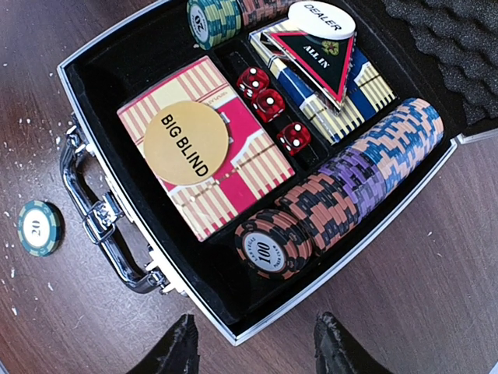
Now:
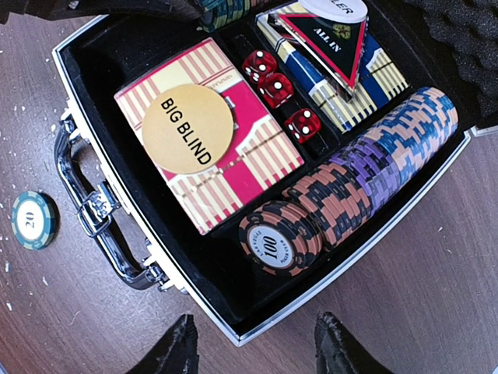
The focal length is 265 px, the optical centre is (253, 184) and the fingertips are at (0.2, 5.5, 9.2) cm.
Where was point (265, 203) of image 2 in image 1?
[259, 212]
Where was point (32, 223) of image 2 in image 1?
[38, 231]
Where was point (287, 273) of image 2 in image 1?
[280, 277]
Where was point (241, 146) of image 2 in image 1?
[236, 159]
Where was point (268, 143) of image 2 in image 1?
[261, 156]
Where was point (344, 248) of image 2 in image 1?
[333, 252]
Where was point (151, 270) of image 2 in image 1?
[153, 275]
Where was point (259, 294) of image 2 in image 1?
[254, 297]
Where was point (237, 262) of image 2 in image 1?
[233, 268]
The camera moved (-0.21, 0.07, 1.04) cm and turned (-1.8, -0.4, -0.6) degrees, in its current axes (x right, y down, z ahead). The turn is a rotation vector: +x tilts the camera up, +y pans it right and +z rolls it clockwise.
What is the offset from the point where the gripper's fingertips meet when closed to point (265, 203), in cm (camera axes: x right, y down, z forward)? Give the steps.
Match in image 1: (259, 212)
Lens distortion: small
Without the rotation = (259, 212) rotated by (1.8, 0.4, 0.6) degrees = (261, 204)
Parallax in x = 261 - 265 = -4 px, too small to triangulate
Depth ≈ 12.9 cm
Right of the camera = (x - centre x) · depth / focal length = (265 - 253) · 12.9 / 265 = 0.6 cm
Down from the camera = (y - centre y) · depth / focal length = (203 - 184) · 12.9 / 265 = 0.9 cm
From the fingertips = (right, down, depth) - fingertips = (0.6, 0.9, 12.9) - (0.2, 5.5, 9.2) = (0.4, -4.6, 3.7) cm
Between the fingers? no
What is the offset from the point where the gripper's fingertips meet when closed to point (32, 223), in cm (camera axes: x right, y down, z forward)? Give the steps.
Match in image 1: (38, 231)
Lens distortion: too large to triangulate
Depth ≈ 13.2 cm
Right of the camera ≈ -14.7 cm
Down from the camera ≈ 2.6 cm
From the fingertips = (right, down, depth) - fingertips = (-14.7, 2.6, 13.2) - (0.2, 5.5, 9.2) = (-14.9, -2.9, 4.0) cm
Between the fingers? no
